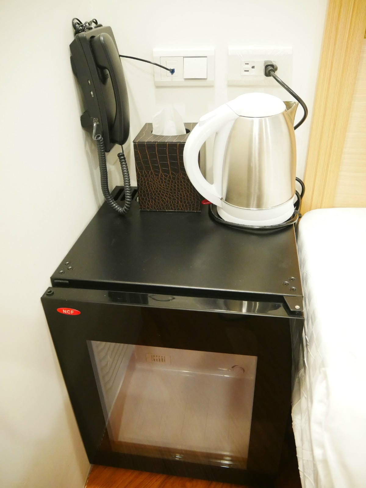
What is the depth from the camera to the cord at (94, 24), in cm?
72.9
